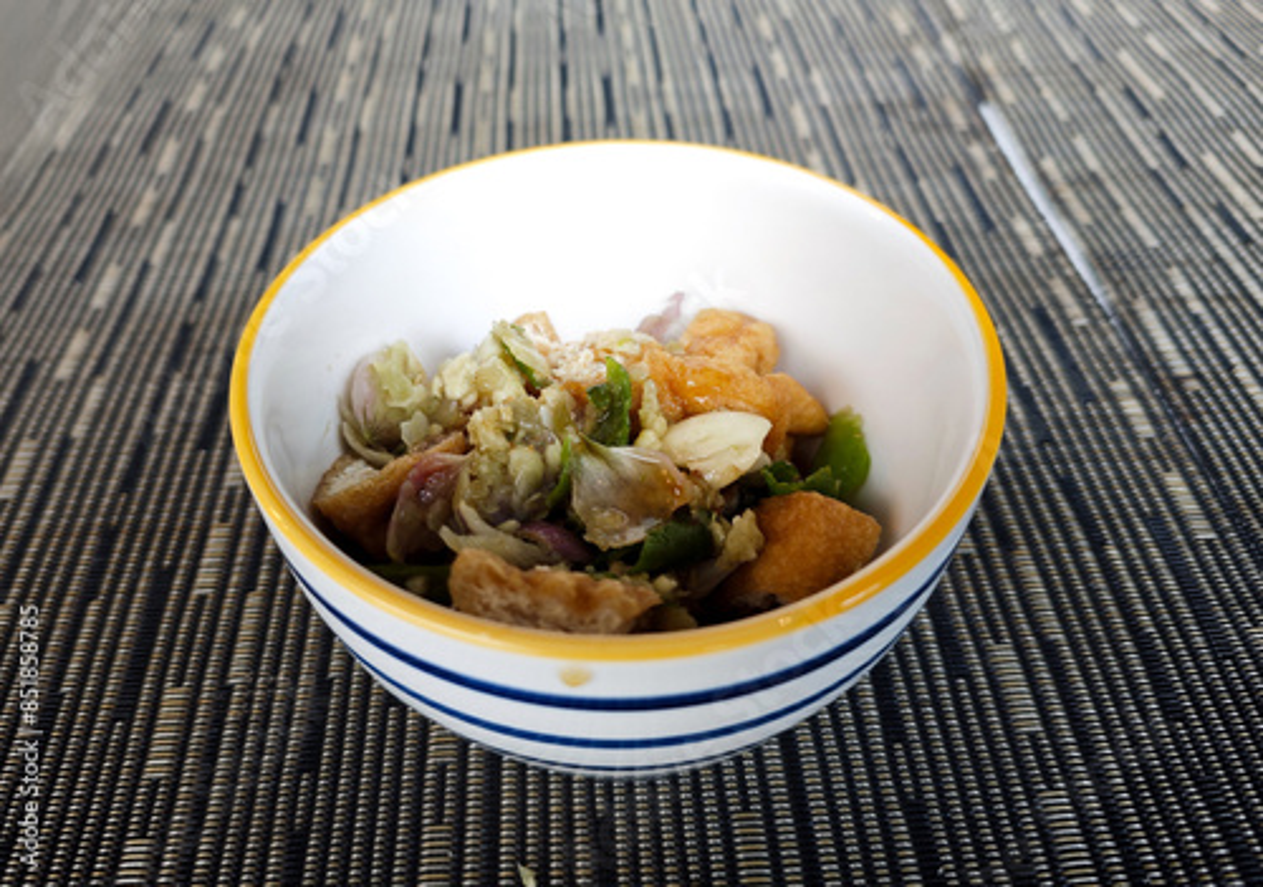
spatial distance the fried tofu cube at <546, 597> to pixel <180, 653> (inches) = 4.6
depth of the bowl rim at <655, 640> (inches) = 7.6
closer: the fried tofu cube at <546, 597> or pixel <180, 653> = fried tofu cube at <546, 597>
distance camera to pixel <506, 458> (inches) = 10.3
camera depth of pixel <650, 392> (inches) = 10.9
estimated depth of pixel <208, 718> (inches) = 10.6
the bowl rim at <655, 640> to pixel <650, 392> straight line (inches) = 3.7
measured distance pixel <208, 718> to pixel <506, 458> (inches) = 3.4
